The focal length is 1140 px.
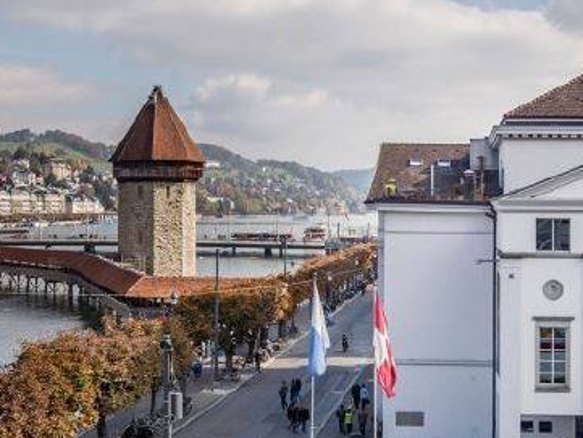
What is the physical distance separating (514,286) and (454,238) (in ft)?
24.6

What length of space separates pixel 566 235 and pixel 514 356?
4644 mm

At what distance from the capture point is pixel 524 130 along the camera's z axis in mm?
44487

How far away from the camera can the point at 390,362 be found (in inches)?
1350

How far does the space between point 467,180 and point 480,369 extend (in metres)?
10.00

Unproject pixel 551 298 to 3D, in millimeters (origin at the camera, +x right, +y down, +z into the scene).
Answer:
(9032, 2748, 38928)

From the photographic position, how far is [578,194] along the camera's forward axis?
39118 millimetres

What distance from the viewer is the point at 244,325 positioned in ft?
223

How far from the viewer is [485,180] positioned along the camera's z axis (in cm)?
5010

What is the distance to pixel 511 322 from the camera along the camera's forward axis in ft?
127

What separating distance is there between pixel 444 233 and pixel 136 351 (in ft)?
43.5

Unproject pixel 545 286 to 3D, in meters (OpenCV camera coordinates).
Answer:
(8.82, 2.36, 38.99)

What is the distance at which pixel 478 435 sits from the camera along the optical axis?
45.5 m

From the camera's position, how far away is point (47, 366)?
3658 cm

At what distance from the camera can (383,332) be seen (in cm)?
3353

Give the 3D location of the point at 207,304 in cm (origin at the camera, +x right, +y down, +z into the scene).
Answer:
(-497, 516, 6821)

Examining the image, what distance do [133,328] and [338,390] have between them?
1406cm
